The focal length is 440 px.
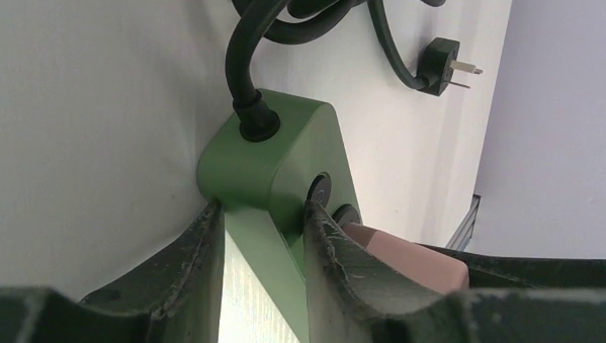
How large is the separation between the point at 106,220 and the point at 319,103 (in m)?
0.075

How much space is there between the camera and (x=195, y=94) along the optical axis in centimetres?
13.0

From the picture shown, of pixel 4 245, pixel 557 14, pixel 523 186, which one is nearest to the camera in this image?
pixel 4 245

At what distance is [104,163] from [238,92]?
4.1 cm

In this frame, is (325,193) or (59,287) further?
(325,193)

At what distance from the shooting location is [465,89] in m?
0.488

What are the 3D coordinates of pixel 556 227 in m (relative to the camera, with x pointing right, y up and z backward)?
(0.399, -0.087, -0.718)

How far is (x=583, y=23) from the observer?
614 millimetres

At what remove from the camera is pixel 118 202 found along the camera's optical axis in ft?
0.374

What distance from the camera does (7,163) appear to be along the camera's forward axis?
8.6cm

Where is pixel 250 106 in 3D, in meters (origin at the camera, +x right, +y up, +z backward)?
(-0.016, 0.019, -0.128)

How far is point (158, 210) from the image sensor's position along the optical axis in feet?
0.419

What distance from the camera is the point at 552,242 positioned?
2.389 feet

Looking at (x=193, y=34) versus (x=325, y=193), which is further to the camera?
(x=325, y=193)

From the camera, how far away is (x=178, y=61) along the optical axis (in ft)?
0.396

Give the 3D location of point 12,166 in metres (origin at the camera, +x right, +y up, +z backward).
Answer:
(-0.062, 0.001, -0.087)

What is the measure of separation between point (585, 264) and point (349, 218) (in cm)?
7.8

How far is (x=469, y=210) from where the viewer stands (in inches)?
28.13

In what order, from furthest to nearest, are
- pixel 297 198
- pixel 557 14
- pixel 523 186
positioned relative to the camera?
pixel 523 186, pixel 557 14, pixel 297 198

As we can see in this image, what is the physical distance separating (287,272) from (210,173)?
5.1 cm

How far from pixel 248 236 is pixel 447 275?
0.067 m

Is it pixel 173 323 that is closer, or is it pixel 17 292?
pixel 17 292

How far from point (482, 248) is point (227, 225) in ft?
2.400
